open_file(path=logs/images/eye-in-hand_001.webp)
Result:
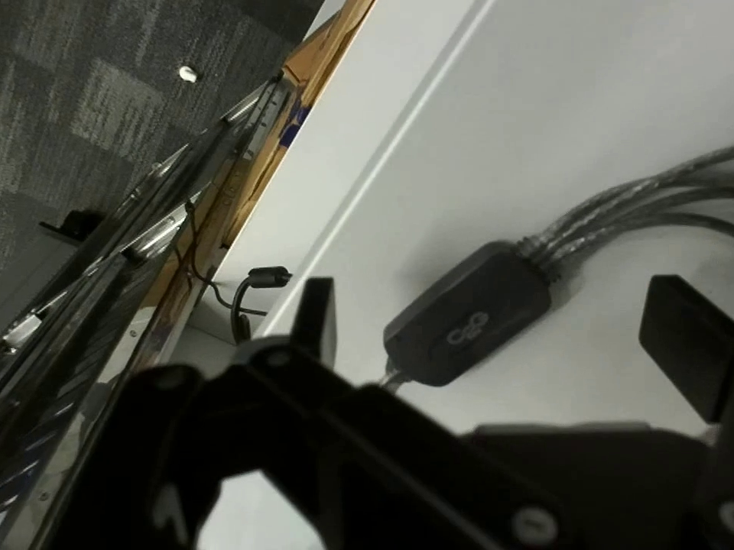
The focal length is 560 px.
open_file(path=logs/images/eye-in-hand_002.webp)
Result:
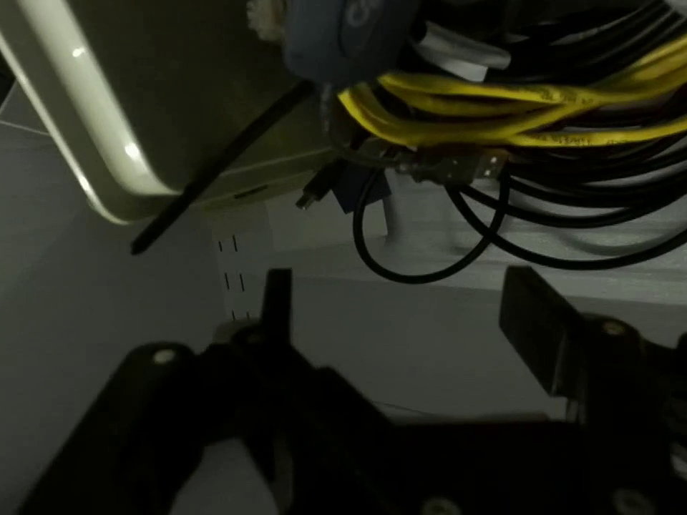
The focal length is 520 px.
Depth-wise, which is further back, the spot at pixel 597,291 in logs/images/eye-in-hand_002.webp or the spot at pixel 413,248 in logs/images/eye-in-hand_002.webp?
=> The spot at pixel 413,248 in logs/images/eye-in-hand_002.webp
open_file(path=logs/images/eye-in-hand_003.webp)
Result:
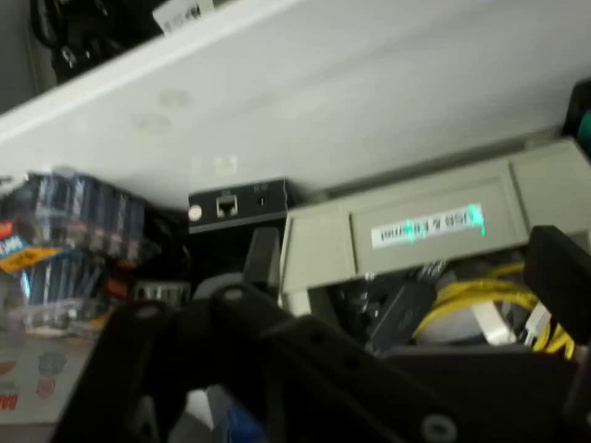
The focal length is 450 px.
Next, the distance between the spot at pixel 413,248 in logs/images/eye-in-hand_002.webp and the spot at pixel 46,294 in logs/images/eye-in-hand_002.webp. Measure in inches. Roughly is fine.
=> 12 in
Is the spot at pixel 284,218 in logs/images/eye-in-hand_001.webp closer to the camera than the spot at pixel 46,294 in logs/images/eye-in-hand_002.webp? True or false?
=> False
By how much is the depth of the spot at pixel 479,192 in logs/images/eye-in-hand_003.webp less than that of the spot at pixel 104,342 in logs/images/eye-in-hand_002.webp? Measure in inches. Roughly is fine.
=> 8 in
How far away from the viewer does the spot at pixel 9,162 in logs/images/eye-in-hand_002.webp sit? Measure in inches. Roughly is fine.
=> 15 in
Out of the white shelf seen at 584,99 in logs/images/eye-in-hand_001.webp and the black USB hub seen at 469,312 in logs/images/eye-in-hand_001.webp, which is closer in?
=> The white shelf
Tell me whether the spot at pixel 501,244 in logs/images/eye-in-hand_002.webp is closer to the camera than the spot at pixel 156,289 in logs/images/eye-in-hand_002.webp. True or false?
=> True
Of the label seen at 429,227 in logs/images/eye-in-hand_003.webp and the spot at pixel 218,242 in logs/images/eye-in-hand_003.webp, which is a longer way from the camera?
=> The spot at pixel 218,242 in logs/images/eye-in-hand_003.webp
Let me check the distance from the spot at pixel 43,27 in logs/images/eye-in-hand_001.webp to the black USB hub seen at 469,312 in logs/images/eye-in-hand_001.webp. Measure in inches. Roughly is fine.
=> 68 in
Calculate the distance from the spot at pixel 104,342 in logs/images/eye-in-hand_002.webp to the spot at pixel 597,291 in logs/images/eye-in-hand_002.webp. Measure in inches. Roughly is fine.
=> 16 in
